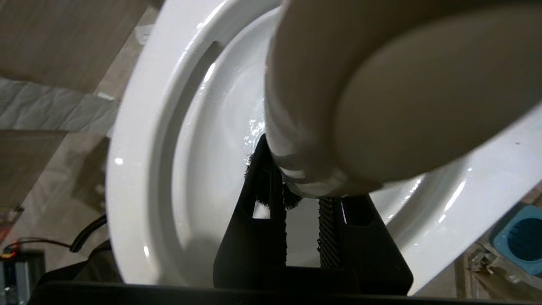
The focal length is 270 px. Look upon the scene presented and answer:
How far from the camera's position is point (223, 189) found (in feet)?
1.279

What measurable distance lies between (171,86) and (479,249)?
28.31 inches

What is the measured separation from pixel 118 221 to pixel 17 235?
0.764 m

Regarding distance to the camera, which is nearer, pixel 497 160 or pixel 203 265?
pixel 497 160

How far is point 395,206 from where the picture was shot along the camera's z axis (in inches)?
13.13

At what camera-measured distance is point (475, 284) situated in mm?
618

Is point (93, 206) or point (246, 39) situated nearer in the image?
point (246, 39)

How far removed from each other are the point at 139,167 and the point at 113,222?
0.207 feet

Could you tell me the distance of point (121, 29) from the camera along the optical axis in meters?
0.648

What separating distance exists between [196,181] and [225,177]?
0.155 feet

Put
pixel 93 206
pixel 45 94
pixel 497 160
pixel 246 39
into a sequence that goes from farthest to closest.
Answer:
pixel 93 206
pixel 45 94
pixel 246 39
pixel 497 160

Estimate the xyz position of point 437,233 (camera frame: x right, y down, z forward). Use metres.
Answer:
(0.162, 0.080, 0.265)

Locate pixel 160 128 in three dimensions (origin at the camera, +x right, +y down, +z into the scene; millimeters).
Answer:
(-112, -24, 273)

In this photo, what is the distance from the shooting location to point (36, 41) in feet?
1.657

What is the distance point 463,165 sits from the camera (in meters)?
0.251

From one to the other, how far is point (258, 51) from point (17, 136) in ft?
2.073

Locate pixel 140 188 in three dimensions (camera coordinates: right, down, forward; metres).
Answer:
(-0.132, 0.037, 0.271)

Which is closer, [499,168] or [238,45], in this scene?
[499,168]

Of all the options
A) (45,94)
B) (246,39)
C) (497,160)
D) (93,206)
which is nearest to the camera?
(497,160)

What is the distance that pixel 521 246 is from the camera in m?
0.495

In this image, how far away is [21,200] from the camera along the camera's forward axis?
74.5cm

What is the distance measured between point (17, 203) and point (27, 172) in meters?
0.116

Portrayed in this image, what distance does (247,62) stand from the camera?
34.3 cm
